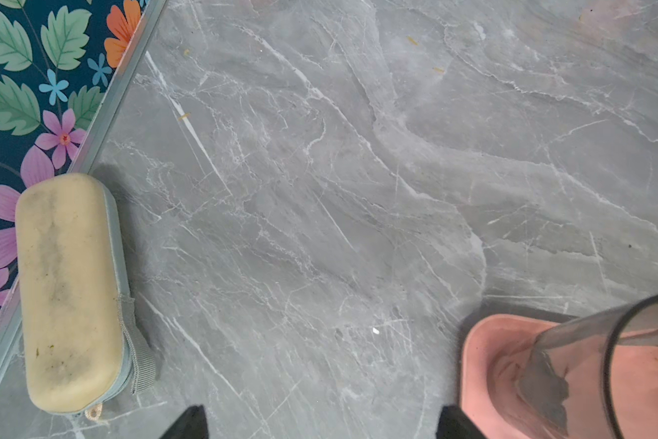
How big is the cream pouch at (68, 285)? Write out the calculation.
True size ~ 17.4 cm
Edge pixels: (43, 181), (97, 404)
Size in the image = sqrt((97 - 43)**2 + (404 - 181)**2) = 229 px
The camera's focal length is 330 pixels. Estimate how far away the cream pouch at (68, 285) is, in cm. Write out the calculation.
Depth = focal length * true size / size in the image = 330 * 17.4 / 229 = 25.1 cm
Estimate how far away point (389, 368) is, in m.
0.267
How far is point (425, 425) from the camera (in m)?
0.253
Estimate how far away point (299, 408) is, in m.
0.261
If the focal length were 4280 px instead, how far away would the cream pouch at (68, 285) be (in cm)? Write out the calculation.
Depth = focal length * true size / size in the image = 4280 * 17.4 / 229 = 325.2 cm
